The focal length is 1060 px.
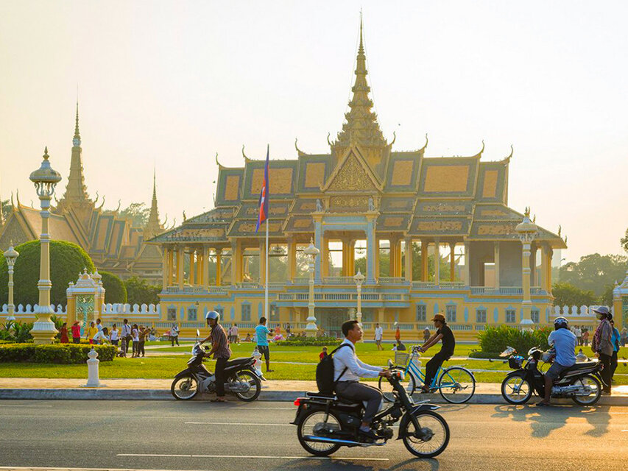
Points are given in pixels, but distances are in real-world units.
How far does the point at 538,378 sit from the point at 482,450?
238 inches

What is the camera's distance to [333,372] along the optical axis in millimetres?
12688

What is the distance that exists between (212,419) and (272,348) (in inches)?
1059

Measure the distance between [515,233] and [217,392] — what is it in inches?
1872

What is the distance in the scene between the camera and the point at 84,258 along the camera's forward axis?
74438 mm

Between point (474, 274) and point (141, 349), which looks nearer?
point (141, 349)

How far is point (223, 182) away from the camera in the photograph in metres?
75.8

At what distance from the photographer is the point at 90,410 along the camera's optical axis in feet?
57.8

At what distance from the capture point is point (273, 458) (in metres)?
12.5

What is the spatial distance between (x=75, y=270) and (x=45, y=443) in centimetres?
6078

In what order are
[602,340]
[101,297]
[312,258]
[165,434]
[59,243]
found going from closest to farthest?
[165,434]
[602,340]
[312,258]
[101,297]
[59,243]

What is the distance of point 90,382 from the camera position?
21.2m

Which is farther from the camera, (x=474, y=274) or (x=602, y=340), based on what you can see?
(x=474, y=274)

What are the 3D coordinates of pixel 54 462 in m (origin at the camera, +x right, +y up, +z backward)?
(-2.93, -2.56, -11.95)

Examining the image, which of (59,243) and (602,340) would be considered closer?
(602,340)

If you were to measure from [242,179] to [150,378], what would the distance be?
51.7 meters

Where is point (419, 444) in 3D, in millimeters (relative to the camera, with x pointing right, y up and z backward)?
(1257, -2501, -12664)

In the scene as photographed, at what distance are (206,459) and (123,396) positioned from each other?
26.1ft

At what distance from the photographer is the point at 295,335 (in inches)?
2192

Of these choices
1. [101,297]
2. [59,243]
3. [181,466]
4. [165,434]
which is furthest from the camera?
[59,243]

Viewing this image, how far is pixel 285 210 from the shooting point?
71.9m

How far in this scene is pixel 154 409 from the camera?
17688 mm

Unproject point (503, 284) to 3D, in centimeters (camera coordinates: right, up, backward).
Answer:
(1203, -311, -6744)
